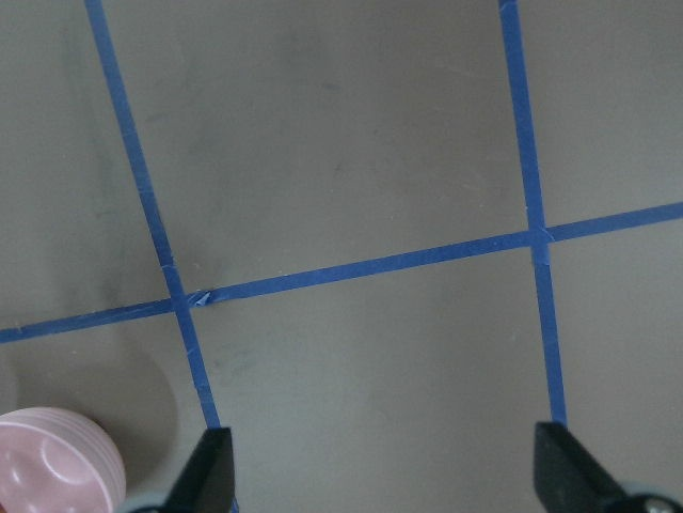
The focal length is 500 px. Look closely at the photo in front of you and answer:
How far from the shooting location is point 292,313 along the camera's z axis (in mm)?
330

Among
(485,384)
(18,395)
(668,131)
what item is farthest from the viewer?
(18,395)

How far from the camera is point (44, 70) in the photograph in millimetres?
303

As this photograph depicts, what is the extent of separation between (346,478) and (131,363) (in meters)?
0.17

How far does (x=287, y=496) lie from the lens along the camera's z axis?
36.3 cm

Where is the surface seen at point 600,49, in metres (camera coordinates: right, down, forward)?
(0.147, -0.119, 0.282)

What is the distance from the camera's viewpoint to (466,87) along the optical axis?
0.29m

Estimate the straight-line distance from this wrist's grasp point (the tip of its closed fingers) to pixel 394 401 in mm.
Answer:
185

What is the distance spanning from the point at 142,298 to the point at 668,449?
14.68 inches

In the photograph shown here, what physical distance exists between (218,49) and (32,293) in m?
0.21

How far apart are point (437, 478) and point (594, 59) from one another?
0.950 feet

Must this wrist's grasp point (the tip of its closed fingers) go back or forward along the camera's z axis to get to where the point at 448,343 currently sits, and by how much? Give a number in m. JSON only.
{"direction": "forward", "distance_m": 0.168}

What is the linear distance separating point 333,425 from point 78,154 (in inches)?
9.70

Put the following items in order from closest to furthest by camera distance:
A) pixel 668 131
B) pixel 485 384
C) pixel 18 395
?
pixel 668 131 < pixel 485 384 < pixel 18 395

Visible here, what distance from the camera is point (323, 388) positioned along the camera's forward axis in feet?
1.12

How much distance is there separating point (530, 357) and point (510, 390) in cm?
2.7

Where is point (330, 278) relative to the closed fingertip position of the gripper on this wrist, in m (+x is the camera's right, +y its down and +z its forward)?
(-0.020, -0.045, 0.162)

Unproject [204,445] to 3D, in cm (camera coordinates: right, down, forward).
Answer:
(-3.7, 5.0, 13.3)

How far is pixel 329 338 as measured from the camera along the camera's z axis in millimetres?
332

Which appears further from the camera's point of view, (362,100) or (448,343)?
(448,343)

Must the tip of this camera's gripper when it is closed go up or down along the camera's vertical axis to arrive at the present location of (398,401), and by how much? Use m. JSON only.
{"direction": "down", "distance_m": 0.040}

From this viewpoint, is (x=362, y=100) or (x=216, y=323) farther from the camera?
(x=216, y=323)

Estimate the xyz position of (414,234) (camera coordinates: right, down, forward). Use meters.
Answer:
(0.045, -0.015, 0.313)

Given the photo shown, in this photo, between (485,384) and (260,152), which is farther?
(485,384)

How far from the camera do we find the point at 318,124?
301mm

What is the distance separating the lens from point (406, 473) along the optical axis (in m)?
0.35

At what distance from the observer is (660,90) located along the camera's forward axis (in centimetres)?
28.5
